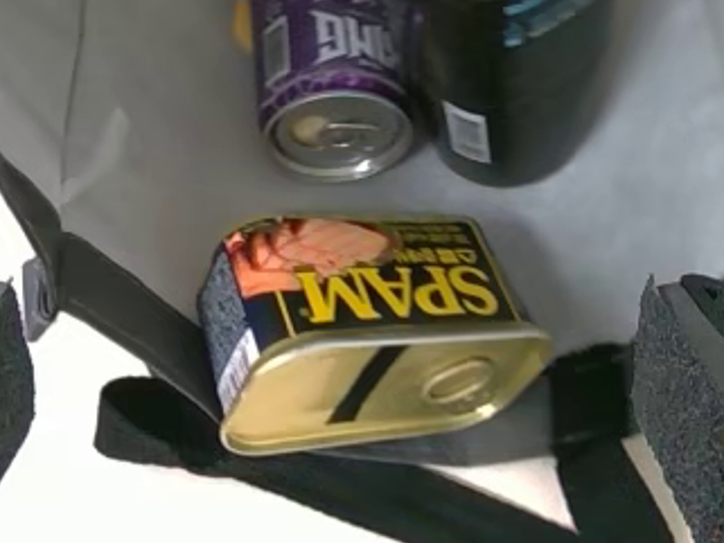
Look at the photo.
Q: is the SPAM tin @ (357, 330) narrow enough for a gripper opening of 2 inches? Yes or no?
A: No.
Q: Looking at the frame, which way is the can @ (337, 125) from the SPAM tin @ (357, 330), up or down?
A: up
